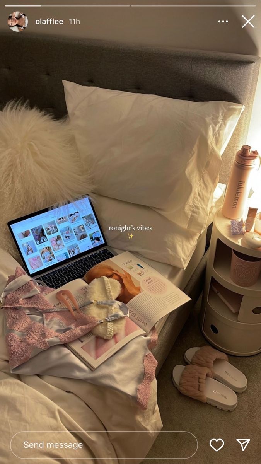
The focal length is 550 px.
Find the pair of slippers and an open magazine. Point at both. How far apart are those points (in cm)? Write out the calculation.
Pair of slippers: at (209, 377), depth ≈ 195.2 cm
Open magazine: at (137, 300), depth ≈ 169.8 cm
Gap across the image ≈ 40.0 cm
Depth gap = 195.2 - 169.8 = 25.4 cm
Total distance = √(gap across the image² + depth gap²) = √(40.0² + 25.4²) = 47.4 cm
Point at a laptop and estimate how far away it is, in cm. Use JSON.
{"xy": [60, 243], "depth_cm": 187.7}
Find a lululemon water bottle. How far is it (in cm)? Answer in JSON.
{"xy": [239, 183], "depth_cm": 186.7}
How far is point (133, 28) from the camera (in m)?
2.06
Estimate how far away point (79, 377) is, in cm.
148.8
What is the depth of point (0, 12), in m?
2.31
